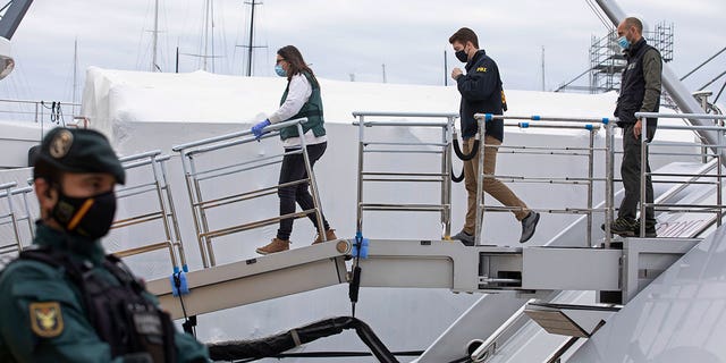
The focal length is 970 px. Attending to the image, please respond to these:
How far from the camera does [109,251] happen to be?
9180mm

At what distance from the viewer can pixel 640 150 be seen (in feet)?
20.9

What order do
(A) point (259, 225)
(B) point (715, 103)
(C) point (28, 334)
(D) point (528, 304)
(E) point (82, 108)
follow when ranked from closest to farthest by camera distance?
(C) point (28, 334) → (A) point (259, 225) → (D) point (528, 304) → (B) point (715, 103) → (E) point (82, 108)

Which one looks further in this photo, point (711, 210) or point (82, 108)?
point (82, 108)

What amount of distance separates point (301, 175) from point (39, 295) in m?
4.57

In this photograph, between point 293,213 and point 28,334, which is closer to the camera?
point 28,334

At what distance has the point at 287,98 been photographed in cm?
659

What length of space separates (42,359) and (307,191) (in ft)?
15.5

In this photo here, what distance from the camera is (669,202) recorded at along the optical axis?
8.18m

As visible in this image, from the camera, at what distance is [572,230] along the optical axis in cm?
798

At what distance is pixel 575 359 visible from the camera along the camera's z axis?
21.6ft

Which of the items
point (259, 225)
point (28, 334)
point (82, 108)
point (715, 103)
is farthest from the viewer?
point (82, 108)

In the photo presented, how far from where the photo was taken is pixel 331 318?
758 centimetres

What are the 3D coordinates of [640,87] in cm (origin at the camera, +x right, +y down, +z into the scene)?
(184, -62, 647)

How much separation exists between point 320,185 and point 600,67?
28.6 ft

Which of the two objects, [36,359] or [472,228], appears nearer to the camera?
[36,359]

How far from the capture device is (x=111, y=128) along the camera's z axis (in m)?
9.57

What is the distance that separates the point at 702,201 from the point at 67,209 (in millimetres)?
6612

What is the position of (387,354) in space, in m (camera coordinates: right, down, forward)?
(0.18, 1.28, 7.22)

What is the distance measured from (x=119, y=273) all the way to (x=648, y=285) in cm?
468

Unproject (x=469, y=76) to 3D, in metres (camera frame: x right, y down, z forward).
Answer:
(0.71, -0.71, 6.55)

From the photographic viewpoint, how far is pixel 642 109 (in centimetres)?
632

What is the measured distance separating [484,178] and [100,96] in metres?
5.27
